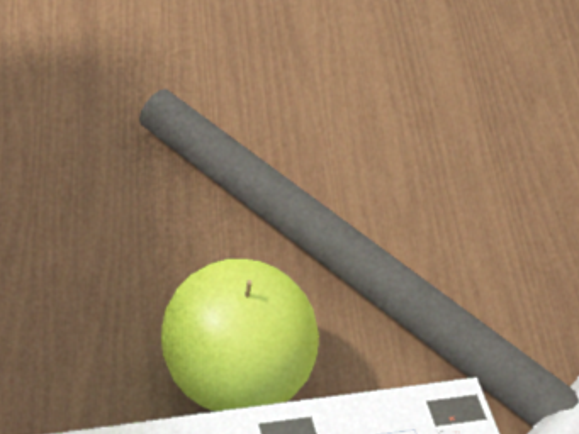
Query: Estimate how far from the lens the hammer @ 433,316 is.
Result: Around 56.4 cm
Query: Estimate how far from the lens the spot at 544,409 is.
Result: Around 54.3 cm
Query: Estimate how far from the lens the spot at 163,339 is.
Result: Around 51.8 cm
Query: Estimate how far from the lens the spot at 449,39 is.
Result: Around 72.8 cm
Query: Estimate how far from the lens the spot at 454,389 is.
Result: Around 48.3 cm
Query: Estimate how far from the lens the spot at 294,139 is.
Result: Around 65.7 cm
